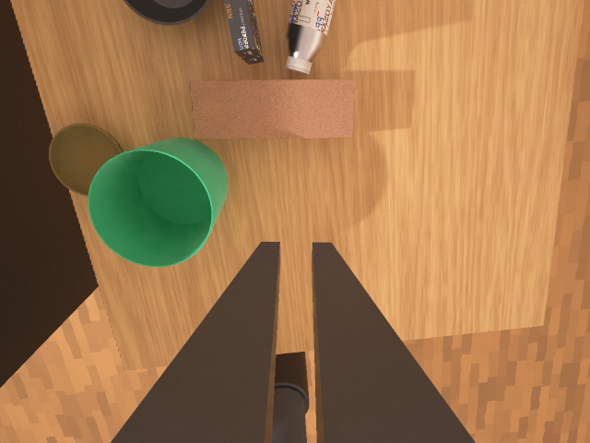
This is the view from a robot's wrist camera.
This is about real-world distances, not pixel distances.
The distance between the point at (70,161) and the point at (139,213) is 11.9 centimeters.
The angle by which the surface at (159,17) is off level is 56°.
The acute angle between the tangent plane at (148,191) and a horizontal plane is 0°.
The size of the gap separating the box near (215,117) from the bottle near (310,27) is 0.6 centimeters.
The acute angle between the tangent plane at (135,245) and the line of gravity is 1°.
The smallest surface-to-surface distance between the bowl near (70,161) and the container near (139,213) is 1.1 centimeters.
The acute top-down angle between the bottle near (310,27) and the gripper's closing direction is 76°.
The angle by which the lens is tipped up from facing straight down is 19°.
